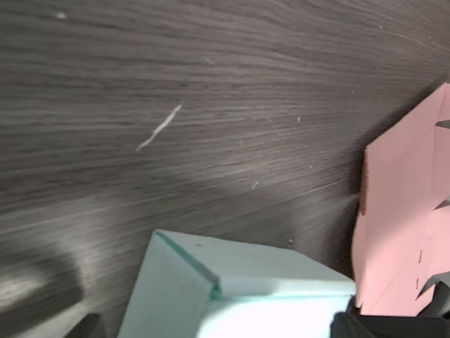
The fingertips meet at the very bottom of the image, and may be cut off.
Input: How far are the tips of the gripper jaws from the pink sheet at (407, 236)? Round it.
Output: I'd put it at 30 cm.
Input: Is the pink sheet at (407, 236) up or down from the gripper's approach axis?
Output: Shift down.
